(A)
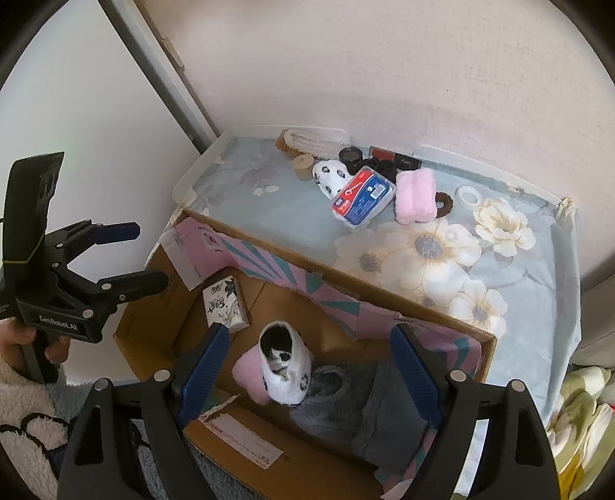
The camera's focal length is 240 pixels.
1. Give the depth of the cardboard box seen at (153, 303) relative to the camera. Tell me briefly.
That's 22.0 centimeters.
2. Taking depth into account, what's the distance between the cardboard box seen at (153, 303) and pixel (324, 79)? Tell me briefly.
I'd say 35.7 centimeters.
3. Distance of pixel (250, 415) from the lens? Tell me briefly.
Roughly 20.0 centimeters.
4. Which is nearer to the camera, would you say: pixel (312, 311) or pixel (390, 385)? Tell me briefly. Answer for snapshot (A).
Pixel (390, 385), I think.
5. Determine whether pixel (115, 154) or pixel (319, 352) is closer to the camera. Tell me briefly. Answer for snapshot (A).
Going with pixel (319, 352).
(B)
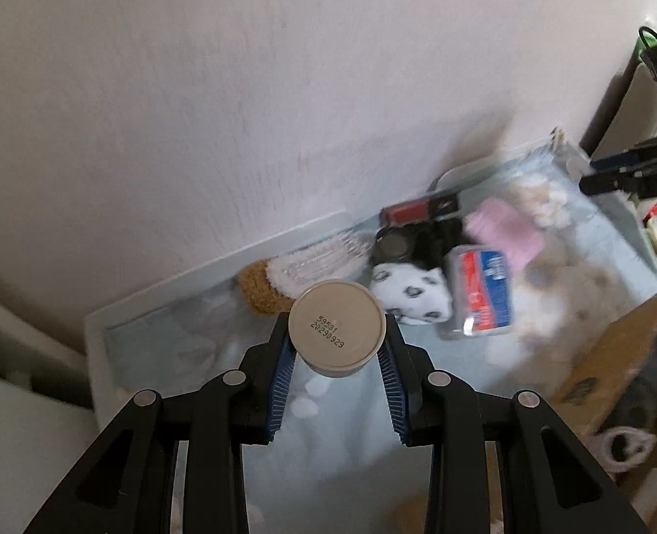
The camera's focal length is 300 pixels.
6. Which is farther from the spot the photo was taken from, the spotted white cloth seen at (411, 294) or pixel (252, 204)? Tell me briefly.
The spotted white cloth seen at (411, 294) is farther.
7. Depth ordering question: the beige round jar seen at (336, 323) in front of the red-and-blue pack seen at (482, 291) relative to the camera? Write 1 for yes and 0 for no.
1
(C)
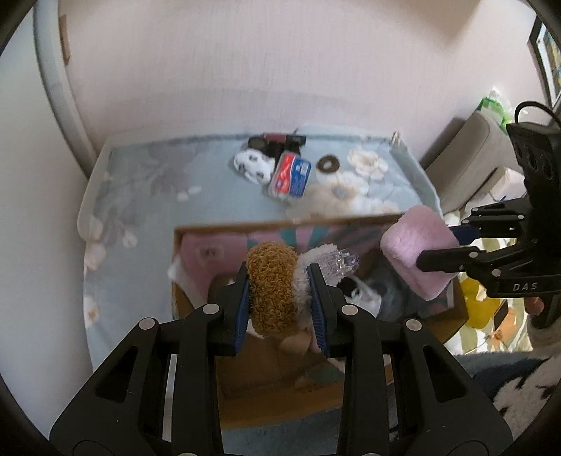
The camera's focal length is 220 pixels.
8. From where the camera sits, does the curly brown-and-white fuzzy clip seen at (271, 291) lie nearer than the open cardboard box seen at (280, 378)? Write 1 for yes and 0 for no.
1
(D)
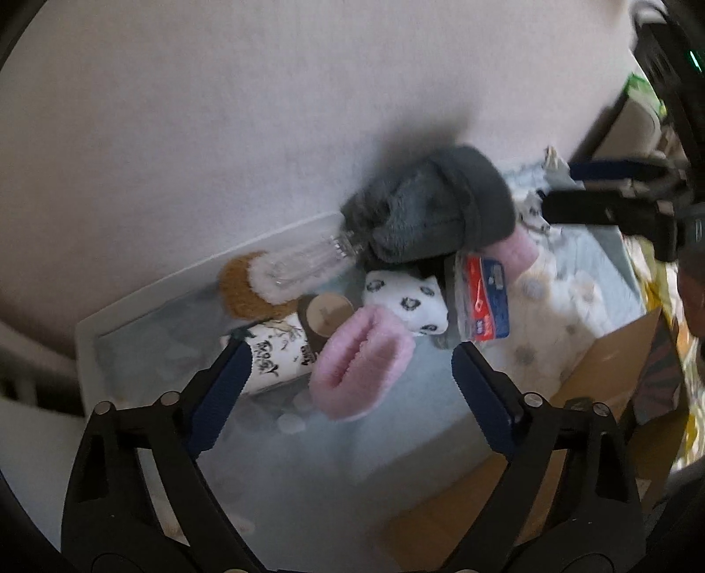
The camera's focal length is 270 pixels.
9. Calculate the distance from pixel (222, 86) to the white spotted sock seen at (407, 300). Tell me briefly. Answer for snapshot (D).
Straight line: 16.5 centimeters.
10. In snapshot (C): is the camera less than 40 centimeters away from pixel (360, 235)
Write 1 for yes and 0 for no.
1
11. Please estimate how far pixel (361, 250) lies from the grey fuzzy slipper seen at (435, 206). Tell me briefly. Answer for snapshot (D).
Estimated: 6.6 centimeters.
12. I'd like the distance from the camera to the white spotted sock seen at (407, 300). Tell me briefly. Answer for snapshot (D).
That's 18.1 centimeters.
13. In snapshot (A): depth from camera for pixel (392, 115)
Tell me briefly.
It's roughly 26.0 centimeters from the lens.
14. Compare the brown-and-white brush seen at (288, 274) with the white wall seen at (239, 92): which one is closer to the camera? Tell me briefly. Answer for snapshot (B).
the white wall
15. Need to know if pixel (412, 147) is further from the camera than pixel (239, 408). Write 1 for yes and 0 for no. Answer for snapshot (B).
1
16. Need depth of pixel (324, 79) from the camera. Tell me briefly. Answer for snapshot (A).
I'd say 25.5 centimeters.
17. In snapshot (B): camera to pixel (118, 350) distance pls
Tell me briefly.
The camera is 19.9 centimeters from pixel (118, 350).
